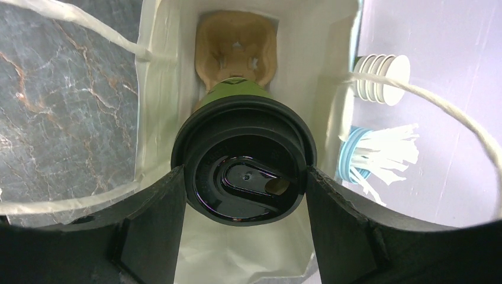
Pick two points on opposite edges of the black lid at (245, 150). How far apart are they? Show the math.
Real size ≈ 7.8 cm
Edges: (218, 222), (265, 98)
Size in pixels = √((265 - 218)² + (222 - 98)²) = 133 px
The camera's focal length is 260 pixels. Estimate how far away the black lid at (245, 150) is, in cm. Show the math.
Distance from the camera = focal length × real size / size in pixels = 260 × 7.8 / 133 = 15.2 cm
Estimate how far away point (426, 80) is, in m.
0.566
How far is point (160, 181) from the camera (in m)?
0.114
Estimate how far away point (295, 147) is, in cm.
13.6
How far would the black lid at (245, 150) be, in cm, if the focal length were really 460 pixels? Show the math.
Distance from the camera = focal length × real size / size in pixels = 460 × 7.8 / 133 = 27.0 cm
